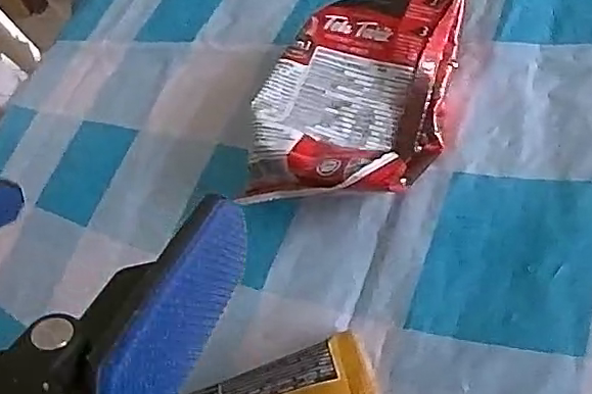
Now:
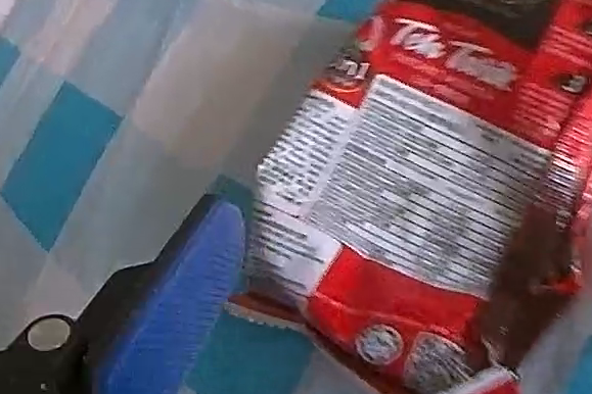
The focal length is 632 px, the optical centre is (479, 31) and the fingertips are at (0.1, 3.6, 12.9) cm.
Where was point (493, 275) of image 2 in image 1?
[391, 143]
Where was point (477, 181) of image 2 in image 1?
[377, 94]
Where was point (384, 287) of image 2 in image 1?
[331, 148]
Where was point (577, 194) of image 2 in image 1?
[433, 92]
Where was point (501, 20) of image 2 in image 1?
[382, 6]
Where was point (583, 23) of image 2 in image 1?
[426, 1]
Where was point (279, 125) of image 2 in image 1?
[260, 86]
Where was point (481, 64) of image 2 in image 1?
[373, 31]
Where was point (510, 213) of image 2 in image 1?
[397, 108]
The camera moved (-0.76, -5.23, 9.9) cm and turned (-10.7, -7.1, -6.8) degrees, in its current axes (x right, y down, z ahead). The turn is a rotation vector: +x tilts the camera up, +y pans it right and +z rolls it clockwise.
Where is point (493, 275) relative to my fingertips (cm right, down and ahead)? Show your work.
In image 1: (391, 143)
Lens distortion: significant, but it mostly cancels in the depth
With the camera's turn undone = (391, 143) rotated by (10.7, 7.1, 6.8) degrees = (465, 17)
Disparity in y = 17 - 275 = -258 px
Pixels from centre = 17 - 31 = -14 px
Depth = (focal length × move down - pixels from centre × move ahead) / disparity = (632 × (-5.23) - (-14) × 9.9) / (-258) = (-3305.36 - (-138.6)) / (-258) = -3166.76 / (-258) = 12.3 cm
Right of the camera ≈ 0.3 cm
Down from the camera ≈ 5.0 cm
Offset = (right, down, depth) - fingertips = (0.3, 5.0, 12.3) - (0.1, 3.6, 12.9) = (0.2, 1.4, -0.6) cm
Between the fingers? maybe
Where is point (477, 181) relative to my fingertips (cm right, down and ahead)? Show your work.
In image 1: (377, 94)
Lens distortion: small
With the camera's turn undone = (377, 94) rotated by (10.7, 7.1, 6.8) degrees = (457, -32)
Disparity in y = -32 - 181 = -213 px
Pixels from centre = -32 - 31 = -63 px
Depth = (focal length × move down - pixels from centre × move ahead) / disparity = (632 × (-5.23) - (-63) × 9.9) / (-213) = (-3305.36 - (-623.7)) / (-213) = -2681.66 / (-213) = 12.6 cm
Right of the camera = (x - centre x) × depth / focal length = (477 - 479) × 12.6 / 632 = 0.0 cm
Down from the camera = (y - centre y) × depth / focal length = (181 - 31) × 12.6 / 632 = 3.0 cm
Offset = (right, down, depth) - fingertips = (0.0, 3.0, 12.6) - (0.1, 3.6, 12.9) = (-0.1, -0.6, -0.3) cm
Between the fingers? yes
